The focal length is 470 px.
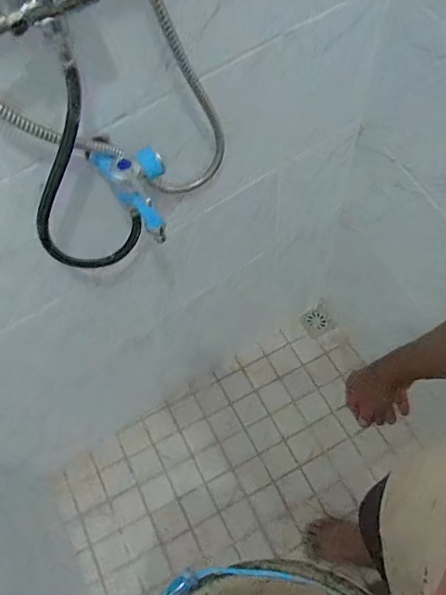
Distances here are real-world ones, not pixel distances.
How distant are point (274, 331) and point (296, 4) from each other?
794 millimetres

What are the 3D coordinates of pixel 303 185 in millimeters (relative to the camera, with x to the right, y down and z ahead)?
(147, -201, 863)

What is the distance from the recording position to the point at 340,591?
1.243 feet

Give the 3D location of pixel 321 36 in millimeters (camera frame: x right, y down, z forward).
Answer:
(130, -339, 631)

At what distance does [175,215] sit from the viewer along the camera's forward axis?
82.5cm

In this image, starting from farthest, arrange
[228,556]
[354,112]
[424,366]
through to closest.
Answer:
[228,556]
[354,112]
[424,366]

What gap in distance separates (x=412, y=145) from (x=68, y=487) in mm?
1002

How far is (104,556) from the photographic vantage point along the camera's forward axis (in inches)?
41.27

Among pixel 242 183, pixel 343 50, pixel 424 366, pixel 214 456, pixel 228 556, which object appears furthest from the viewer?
pixel 214 456

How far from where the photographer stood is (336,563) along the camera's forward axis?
1.014 meters

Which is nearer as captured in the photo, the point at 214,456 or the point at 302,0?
the point at 302,0

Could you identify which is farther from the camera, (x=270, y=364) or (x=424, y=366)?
(x=270, y=364)

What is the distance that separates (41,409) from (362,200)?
797mm

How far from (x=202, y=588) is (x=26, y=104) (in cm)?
48.1

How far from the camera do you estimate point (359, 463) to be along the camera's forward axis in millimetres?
1110

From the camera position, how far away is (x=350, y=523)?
1063 millimetres

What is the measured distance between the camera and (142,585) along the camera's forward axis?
3.262 ft

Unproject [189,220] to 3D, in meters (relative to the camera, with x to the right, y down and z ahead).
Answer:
(-0.058, -0.134, 0.849)

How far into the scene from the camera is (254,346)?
1.227m

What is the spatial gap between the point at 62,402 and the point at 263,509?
1.725 feet

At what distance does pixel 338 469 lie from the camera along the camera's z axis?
1115 mm

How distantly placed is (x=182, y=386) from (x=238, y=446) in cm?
20.9
